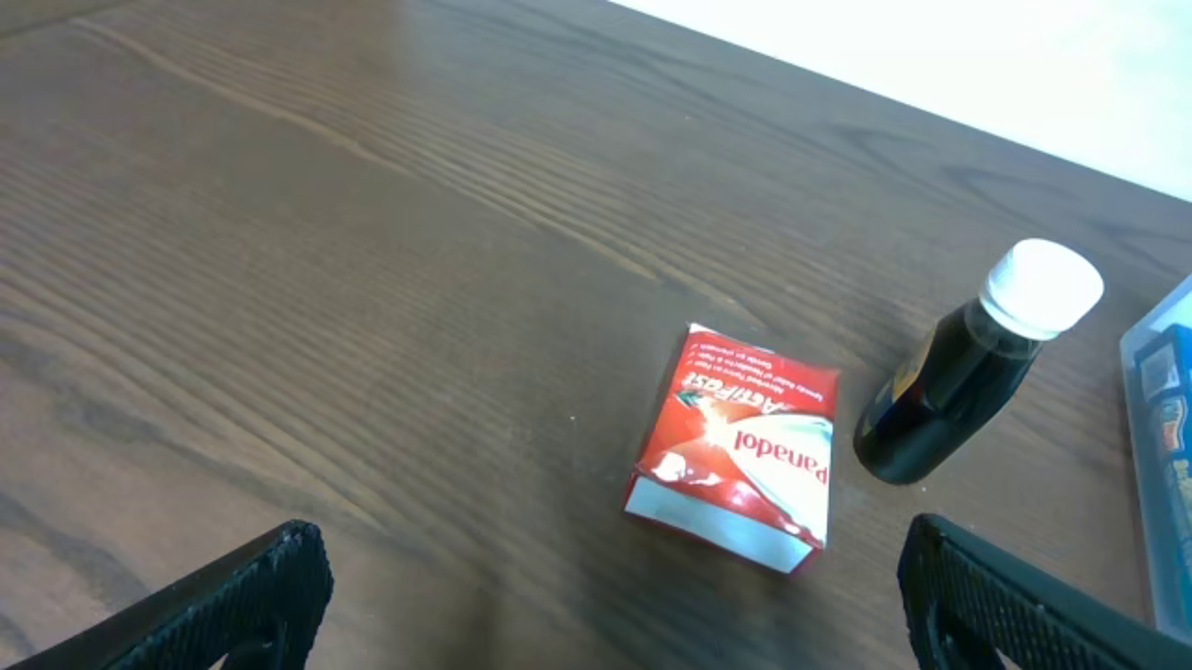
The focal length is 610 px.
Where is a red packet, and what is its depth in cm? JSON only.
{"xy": [731, 477], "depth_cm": 21.9}
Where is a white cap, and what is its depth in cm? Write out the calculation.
Position in the image: (1045, 287)
Edges: (1004, 325), (1075, 254)
Size in pixels = √((1075 − 1004)² + (325 − 254)²) = 100 px
Real size ≈ 3.4 cm
Distance = focal length × real size ÷ size in pixels = 610 × 3.4 ÷ 100 = 20.7 cm
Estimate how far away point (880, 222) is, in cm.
40.4
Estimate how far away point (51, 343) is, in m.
0.250
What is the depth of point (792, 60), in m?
0.557
